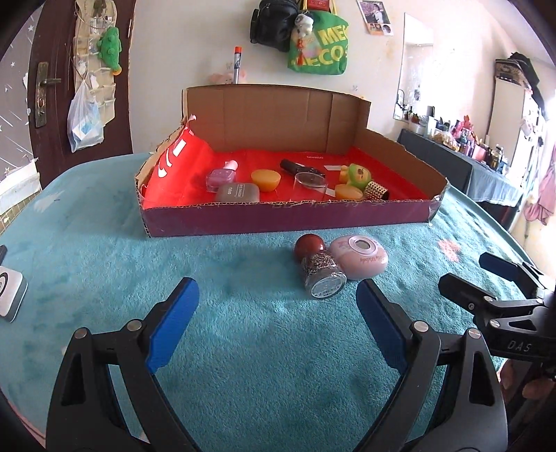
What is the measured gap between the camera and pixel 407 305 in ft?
0.47

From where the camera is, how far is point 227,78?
936mm

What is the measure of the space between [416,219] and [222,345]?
269 mm

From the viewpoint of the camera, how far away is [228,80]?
3.083 feet

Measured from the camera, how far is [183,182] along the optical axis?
0.803 feet

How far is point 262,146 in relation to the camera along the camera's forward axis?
16.07 inches

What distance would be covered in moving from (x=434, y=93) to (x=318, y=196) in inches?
66.62

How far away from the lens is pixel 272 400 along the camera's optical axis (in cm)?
8.7

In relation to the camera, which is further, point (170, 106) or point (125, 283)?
point (170, 106)

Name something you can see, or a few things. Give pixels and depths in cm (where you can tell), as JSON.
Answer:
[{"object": "green toy", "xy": [356, 174], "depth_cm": 28.0}, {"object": "cardboard box", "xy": [285, 219], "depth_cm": 19.8}, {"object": "pink nail polish", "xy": [222, 176], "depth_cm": 26.0}, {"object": "grey case", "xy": [238, 193], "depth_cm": 22.7}, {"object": "red cap", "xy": [309, 245], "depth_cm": 16.8}, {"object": "dark table", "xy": [462, 167]}]

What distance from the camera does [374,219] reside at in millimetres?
225

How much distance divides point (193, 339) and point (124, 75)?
1443 millimetres

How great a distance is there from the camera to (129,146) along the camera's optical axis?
1.10m

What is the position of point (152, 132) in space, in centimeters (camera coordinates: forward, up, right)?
(111.3, 56.4, -78.2)

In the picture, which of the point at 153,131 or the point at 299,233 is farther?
the point at 153,131

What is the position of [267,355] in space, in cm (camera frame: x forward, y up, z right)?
(11.2, -8.1, -0.5)

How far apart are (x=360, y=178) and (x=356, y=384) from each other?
0.829 ft

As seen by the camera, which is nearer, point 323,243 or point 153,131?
point 323,243
